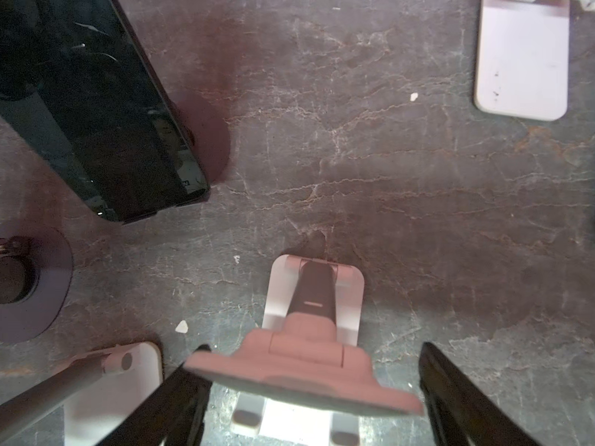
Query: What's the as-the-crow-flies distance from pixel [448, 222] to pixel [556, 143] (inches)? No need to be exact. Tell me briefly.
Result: About 4 inches.
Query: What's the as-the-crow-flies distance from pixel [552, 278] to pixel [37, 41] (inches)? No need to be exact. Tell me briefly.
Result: About 12 inches.
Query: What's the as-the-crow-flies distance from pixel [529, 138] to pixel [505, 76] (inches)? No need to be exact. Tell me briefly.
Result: About 2 inches.
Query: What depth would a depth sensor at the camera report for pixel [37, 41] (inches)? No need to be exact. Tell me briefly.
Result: It's about 4 inches away.
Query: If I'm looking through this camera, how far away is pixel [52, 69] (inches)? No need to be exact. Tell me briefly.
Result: I'd say 5 inches.
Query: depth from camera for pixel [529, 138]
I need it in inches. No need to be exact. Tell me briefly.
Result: The depth is 7 inches.
